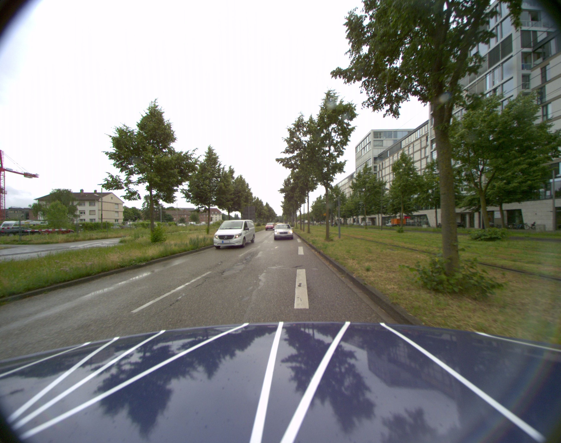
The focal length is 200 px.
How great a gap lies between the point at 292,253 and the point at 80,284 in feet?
27.8

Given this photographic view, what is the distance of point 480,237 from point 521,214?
105 feet

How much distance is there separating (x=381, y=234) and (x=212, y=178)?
846 inches

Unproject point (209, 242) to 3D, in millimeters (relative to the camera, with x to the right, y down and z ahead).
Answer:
(-5177, 1379, 14176)

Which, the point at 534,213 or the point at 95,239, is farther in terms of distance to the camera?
the point at 534,213

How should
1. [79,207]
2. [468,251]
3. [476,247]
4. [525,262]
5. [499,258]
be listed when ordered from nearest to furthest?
1. [525,262]
2. [499,258]
3. [468,251]
4. [476,247]
5. [79,207]

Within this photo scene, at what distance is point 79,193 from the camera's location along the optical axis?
6689cm

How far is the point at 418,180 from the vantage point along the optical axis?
2152 cm

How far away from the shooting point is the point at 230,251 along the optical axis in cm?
1216

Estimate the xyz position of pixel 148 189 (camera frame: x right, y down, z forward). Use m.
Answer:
(-10.35, -2.67, 15.32)

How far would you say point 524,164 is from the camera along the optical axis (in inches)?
452

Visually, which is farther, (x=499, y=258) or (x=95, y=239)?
(x=95, y=239)

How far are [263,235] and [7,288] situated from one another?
22.0 m

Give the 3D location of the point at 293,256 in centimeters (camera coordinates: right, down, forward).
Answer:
(60, 170, 1009)

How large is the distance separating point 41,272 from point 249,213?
32.8 metres

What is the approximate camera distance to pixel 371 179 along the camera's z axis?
3252cm

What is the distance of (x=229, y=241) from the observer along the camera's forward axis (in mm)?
12039

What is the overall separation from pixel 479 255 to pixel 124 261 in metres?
14.7

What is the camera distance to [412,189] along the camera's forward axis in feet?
70.9

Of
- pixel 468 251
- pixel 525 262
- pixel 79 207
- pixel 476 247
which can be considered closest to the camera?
pixel 525 262

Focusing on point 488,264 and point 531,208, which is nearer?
point 488,264

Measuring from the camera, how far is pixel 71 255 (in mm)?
8834

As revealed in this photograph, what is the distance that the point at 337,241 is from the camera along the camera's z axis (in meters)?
16.5
